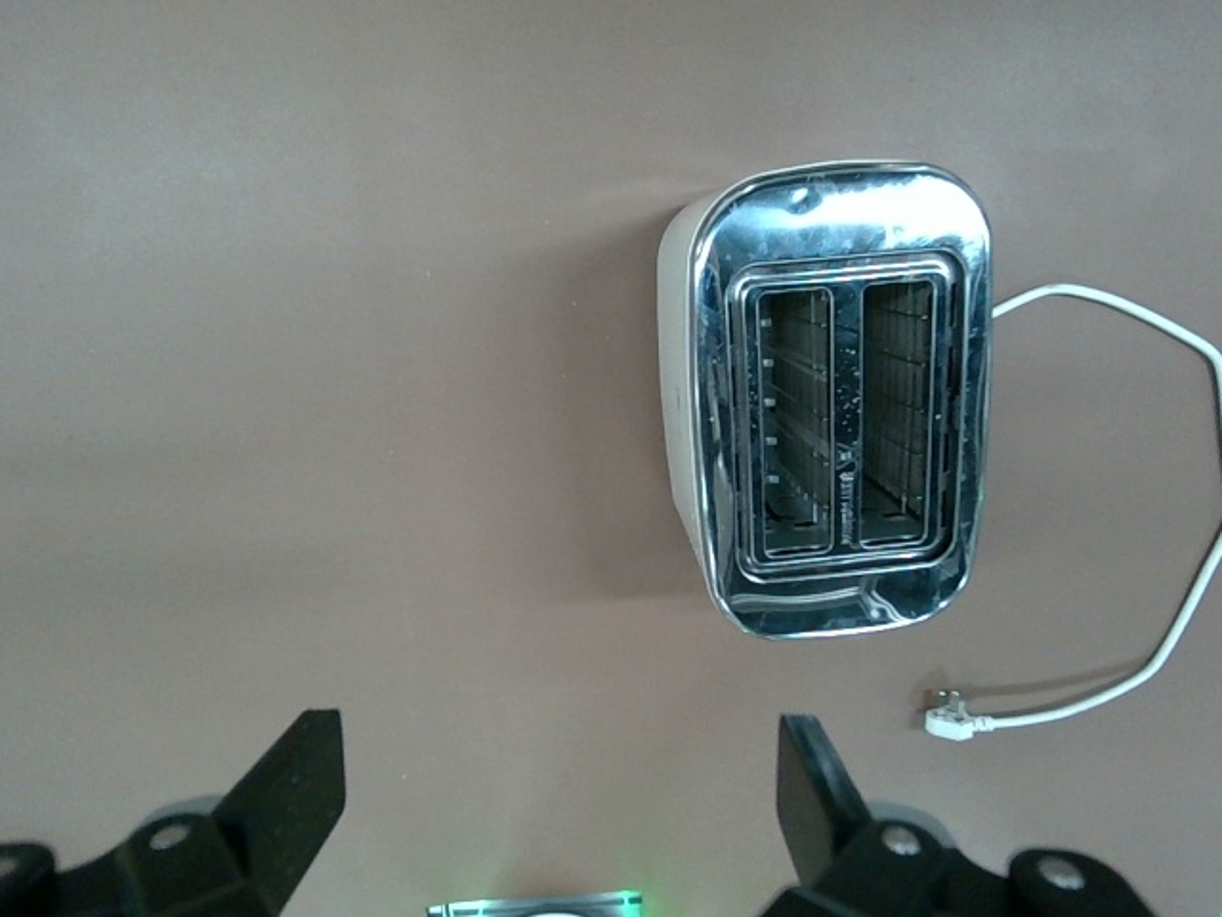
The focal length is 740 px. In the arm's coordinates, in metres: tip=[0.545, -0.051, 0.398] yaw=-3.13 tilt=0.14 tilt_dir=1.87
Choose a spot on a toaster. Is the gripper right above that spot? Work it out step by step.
Toaster: pixel (841, 447)
Where the gripper would land: (573, 410)
Offset right in the image: about 0.141 m
Offset up in the image: about 0.007 m, after correcting for the viewing angle (in raw pixels, the point is below the landing spot)
Image right, in the arm's axes = (cos(yaw), sin(yaw)) = (cos(-3.13), sin(-3.13)) = (-1.000, -0.012)
Image up, in the arm's axes = (-sin(yaw), cos(yaw)) = (0.012, -1.000)
Move = offset right * image right + offset up * image up = 0.141 * (-1.000, -0.012) + 0.007 * (0.012, -1.000) = (-0.141, -0.009) m
Target = tip + move = (0.545, -0.051) + (-0.141, -0.009) = (0.404, -0.060) m
Length of the move = sqrt((-0.141)^2 + (-0.009)^2) = 0.141 m
Lined up (within 0.02 m)? 0.141 >= 0.02, so no
